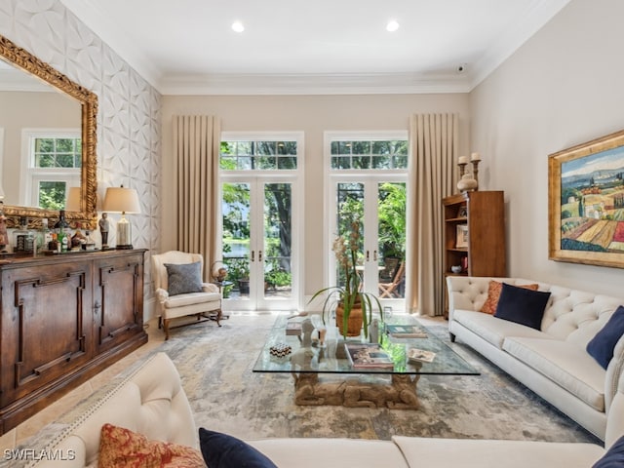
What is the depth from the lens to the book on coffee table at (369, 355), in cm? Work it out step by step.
Opposite edges: (347, 355), (391, 357)
Actual span parallel to the image plane: about 29.9 cm
Apparent span = sqrt((391 - 347)^2 + (357 - 355)^2) = 44 px
Focal length: about 320 px
Depth = focal length * actual span / apparent span = 320 * 29.9 / 44 = 217.5 cm
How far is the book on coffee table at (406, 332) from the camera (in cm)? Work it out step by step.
Opposite edges: (386, 331), (426, 332)
Actual span parallel to the image plane: about 34.1 cm
Apparent span = sqrt((426 - 386)^2 + (332 - 331)^2) = 40 px
Depth = focal length * actual span / apparent span = 320 * 34.1 / 40 = 272.8 cm
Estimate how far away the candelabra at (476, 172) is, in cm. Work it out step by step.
Opposite edges: (478, 159), (478, 185)
Actual span parallel to the image plane: about 34.2 cm
Apparent span = 185 - 159 = 26 px
Depth = focal length * actual span / apparent span = 320 * 34.2 / 26 = 420.9 cm
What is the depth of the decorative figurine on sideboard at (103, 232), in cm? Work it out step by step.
Opposite edges: (102, 213), (107, 247)
Actual span parallel to the image plane: about 36.6 cm
Apparent span = sqrt((107 - 102)^2 + (247 - 213)^2) = 34 px
Depth = focal length * actual span / apparent span = 320 * 36.6 / 34 = 344.5 cm
